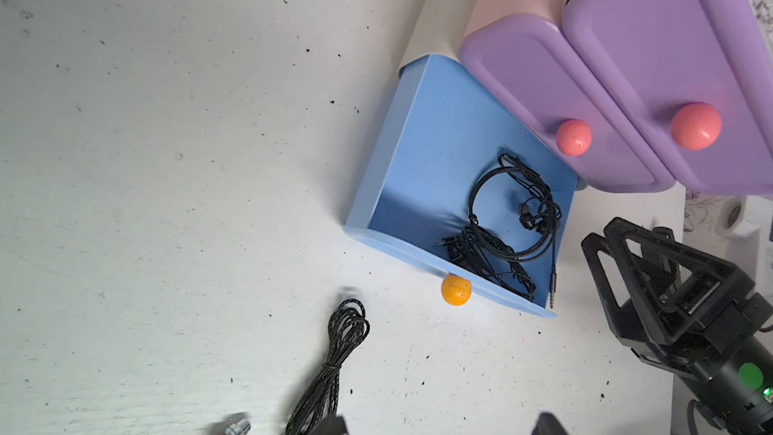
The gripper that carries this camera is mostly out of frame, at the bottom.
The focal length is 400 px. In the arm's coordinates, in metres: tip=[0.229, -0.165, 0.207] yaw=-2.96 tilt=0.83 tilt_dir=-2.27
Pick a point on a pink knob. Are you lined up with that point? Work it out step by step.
Pink knob: pixel (694, 129)
Going straight down, the gripper lands at: (234, 300)
Gap right in the image ~ 0.179 m
Gap up in the image ~ 0.091 m
Image right, in the arm's axes = (cos(yaw), sin(yaw)) = (cos(-2.96), sin(-2.96)) = (-0.984, -0.181)
Image up, in the arm's axes = (-sin(yaw), cos(yaw)) = (0.181, -0.984)
Move = gap right * image right + gap up * image up = 0.179 * (-0.984, -0.181) + 0.091 * (0.181, -0.984) = (-0.160, -0.122) m
Target = tip + move = (0.229, -0.165) + (-0.160, -0.122) = (0.069, -0.287) m
Length of the move = sqrt((-0.160)**2 + (-0.122)**2) = 0.201 m
Lined up (within 0.02 m)? 0.201 >= 0.02, so no
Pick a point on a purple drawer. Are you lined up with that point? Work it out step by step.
Purple drawer: pixel (521, 57)
Going straight down, the gripper lands at: (234, 300)
Gap right in the image ~ 0.124 m
Gap up in the image ~ 0.135 m
Image right, in the arm's axes = (cos(yaw), sin(yaw)) = (cos(-2.96), sin(-2.96)) = (-0.984, -0.181)
Image up, in the arm's axes = (-sin(yaw), cos(yaw)) = (0.181, -0.984)
Move = gap right * image right + gap up * image up = 0.124 * (-0.984, -0.181) + 0.135 * (0.181, -0.984) = (-0.098, -0.155) m
Target = tip + move = (0.229, -0.165) + (-0.098, -0.155) = (0.131, -0.320) m
Length of the move = sqrt((-0.098)**2 + (-0.155)**2) = 0.183 m
Lined up (within 0.02 m)? 0.183 >= 0.02, so no
